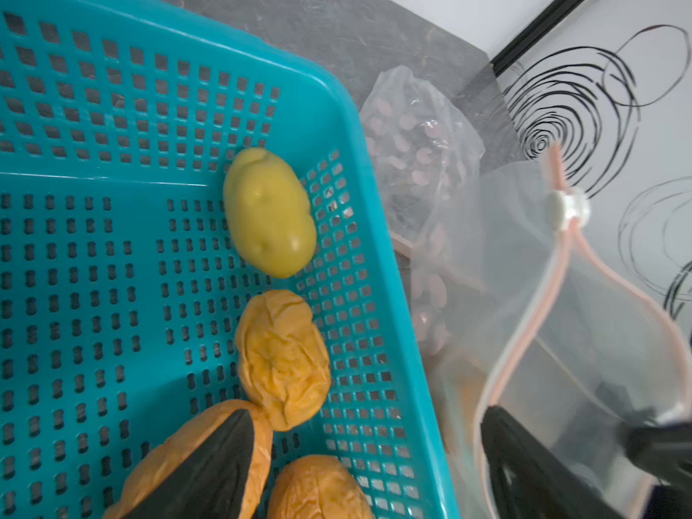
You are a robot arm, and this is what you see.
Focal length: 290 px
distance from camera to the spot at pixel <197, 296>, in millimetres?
219 mm

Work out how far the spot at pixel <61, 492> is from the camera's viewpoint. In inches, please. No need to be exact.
6 in

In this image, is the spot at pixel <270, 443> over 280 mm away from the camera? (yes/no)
no

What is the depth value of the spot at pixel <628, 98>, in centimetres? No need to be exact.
52 cm

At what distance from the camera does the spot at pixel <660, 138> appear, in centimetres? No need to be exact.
49 cm

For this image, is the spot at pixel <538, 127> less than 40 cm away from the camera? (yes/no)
no

